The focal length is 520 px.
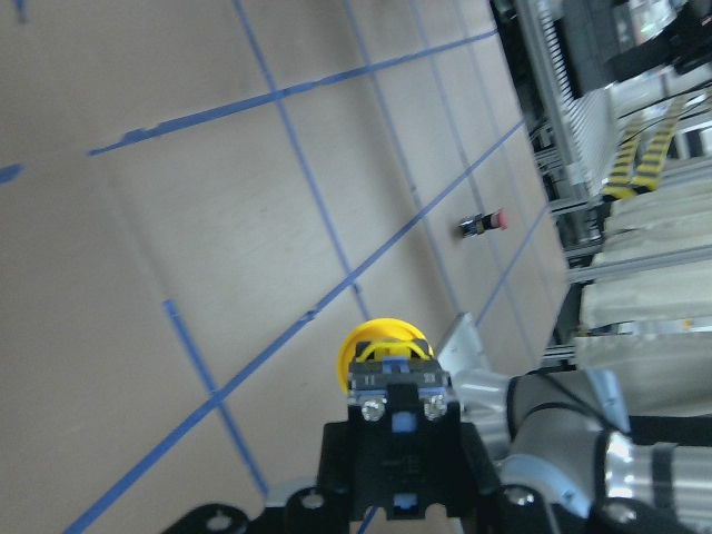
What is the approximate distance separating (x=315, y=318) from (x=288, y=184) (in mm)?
160

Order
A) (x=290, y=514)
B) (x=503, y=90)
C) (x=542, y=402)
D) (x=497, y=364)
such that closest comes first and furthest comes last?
(x=290, y=514), (x=542, y=402), (x=497, y=364), (x=503, y=90)

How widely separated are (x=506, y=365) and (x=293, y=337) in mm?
602

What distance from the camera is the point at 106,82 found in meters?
0.44

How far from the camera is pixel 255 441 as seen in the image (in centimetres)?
49.7

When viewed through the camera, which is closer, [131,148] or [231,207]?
[131,148]

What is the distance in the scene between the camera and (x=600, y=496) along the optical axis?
52.5 centimetres

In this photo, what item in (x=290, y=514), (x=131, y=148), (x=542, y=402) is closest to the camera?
(x=290, y=514)

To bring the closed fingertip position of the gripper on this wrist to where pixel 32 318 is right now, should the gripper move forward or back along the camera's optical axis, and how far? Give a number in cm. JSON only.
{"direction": "forward", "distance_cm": 20.0}

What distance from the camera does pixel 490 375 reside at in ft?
2.61

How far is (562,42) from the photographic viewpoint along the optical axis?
197.8cm

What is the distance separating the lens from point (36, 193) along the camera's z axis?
376mm

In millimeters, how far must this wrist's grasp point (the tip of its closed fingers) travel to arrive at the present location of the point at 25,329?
312

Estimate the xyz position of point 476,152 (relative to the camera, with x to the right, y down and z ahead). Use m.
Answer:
(0.249, -0.246, 1.095)

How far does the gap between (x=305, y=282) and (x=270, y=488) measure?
22.1cm

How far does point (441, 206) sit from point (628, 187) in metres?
1.58

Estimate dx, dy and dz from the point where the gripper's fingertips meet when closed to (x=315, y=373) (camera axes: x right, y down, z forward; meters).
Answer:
(-0.062, 0.060, 0.420)

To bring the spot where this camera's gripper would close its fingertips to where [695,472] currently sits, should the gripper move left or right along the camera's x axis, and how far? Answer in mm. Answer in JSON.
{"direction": "right", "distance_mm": 323}

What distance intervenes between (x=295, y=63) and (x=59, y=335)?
1.435 feet

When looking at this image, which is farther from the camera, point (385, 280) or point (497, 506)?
point (385, 280)

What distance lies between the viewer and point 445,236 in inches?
35.71

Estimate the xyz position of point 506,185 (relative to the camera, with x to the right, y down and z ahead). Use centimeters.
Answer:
(34.6, -19.7, 121.2)

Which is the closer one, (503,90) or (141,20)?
(141,20)

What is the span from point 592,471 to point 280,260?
1.322 ft

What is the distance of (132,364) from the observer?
412 millimetres

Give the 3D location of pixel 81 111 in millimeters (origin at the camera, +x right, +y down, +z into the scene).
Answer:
(-224, -127, 415)

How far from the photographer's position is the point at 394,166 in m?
0.81
